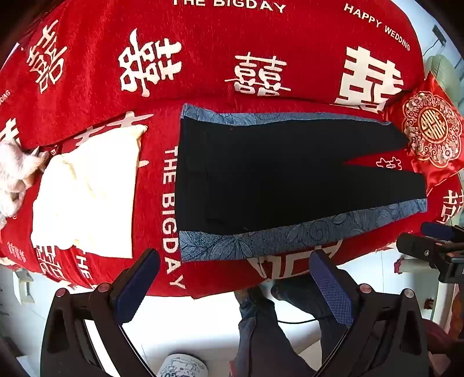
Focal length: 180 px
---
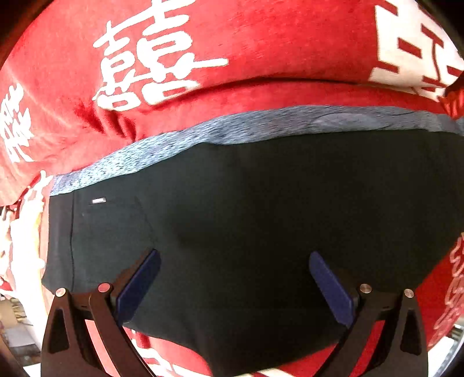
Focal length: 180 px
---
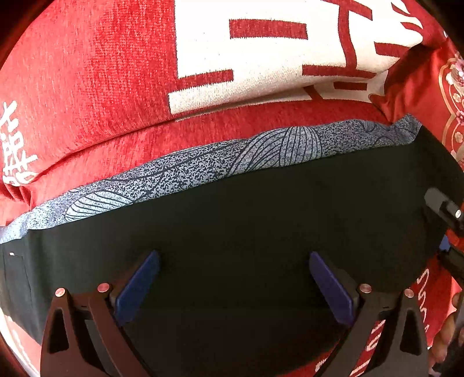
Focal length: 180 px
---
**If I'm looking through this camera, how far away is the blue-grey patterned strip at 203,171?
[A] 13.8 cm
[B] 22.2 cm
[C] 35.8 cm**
[A] 13.8 cm

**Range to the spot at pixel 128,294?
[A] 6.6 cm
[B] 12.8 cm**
[A] 6.6 cm

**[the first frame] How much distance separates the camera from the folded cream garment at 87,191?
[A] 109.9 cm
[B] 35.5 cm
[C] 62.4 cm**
[B] 35.5 cm

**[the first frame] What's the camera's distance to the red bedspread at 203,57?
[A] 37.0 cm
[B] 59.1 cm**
[A] 37.0 cm

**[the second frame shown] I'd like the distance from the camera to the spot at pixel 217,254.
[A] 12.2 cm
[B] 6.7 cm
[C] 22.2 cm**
[A] 12.2 cm

